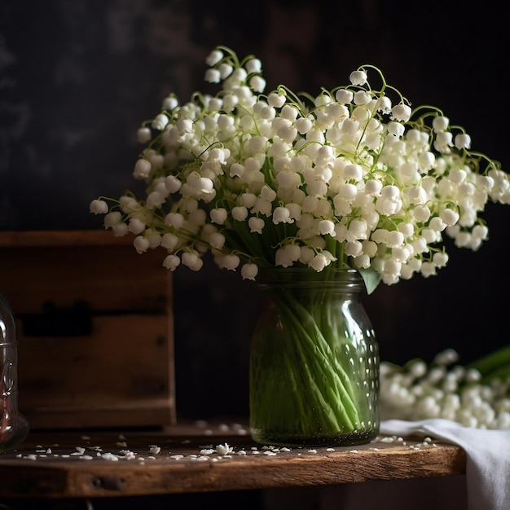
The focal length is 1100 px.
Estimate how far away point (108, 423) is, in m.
0.90
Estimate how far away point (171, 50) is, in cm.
103.2
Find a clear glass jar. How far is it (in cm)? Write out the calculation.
Location: (313, 361)
Endpoints: (311, 270), (316, 444)
Apparent size = √((316 - 311)² + (444 - 270)²) = 174 px
Actual size ≈ 12.5 cm
Depth = focal length × actual size / apparent size = 1100 × 12.5 / 174 = 79.0 cm
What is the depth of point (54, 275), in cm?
89.9
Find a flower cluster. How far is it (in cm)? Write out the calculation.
Location: (305, 180)
Endpoints: (94, 200), (507, 186)
Apparent size = √((507 - 94)² + (200 - 186)²) = 413 px
Actual size ≈ 29.4 cm
Depth = focal length × actual size / apparent size = 1100 × 29.4 / 413 = 78.3 cm
